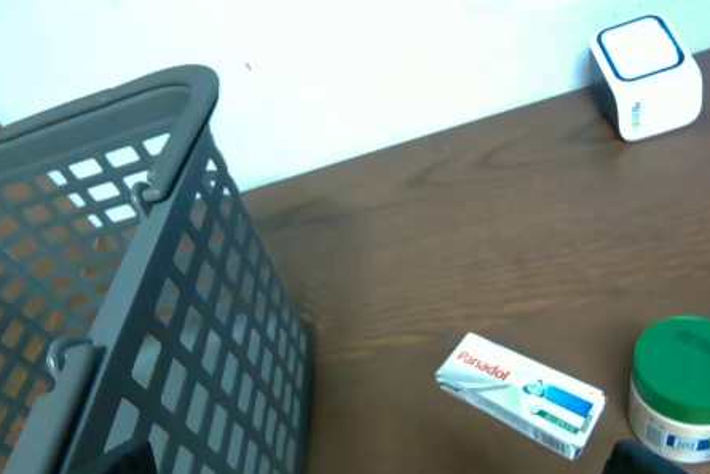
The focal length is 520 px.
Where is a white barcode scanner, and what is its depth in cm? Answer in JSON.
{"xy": [648, 77], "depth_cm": 54.1}
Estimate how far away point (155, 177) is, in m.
0.26
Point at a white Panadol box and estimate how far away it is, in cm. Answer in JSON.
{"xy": [516, 388], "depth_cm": 39.4}
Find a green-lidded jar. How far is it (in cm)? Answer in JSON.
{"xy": [693, 369], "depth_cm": 30.8}
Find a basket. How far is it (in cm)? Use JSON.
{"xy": [74, 278], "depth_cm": 46.3}
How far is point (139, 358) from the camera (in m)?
0.25
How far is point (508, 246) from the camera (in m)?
0.53
